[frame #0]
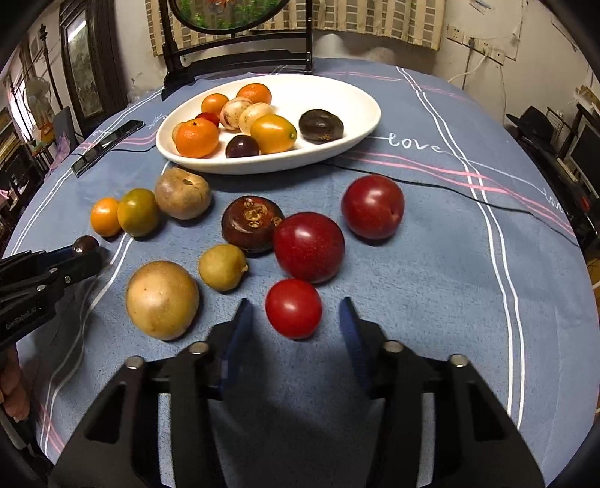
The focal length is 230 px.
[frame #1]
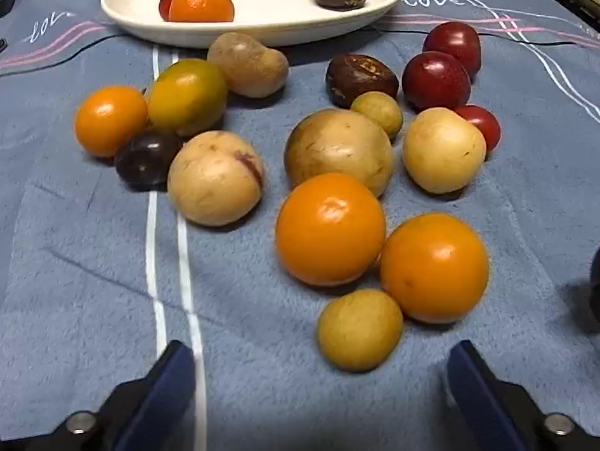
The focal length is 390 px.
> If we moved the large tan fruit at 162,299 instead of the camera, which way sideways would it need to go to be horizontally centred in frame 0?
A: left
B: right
B
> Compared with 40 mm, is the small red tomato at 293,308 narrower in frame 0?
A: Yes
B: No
A
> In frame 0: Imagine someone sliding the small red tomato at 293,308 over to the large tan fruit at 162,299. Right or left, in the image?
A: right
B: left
B
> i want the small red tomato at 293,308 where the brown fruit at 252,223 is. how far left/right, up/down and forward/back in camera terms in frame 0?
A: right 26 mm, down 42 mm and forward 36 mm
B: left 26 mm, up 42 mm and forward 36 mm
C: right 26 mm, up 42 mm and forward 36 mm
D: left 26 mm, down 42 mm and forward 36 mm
B
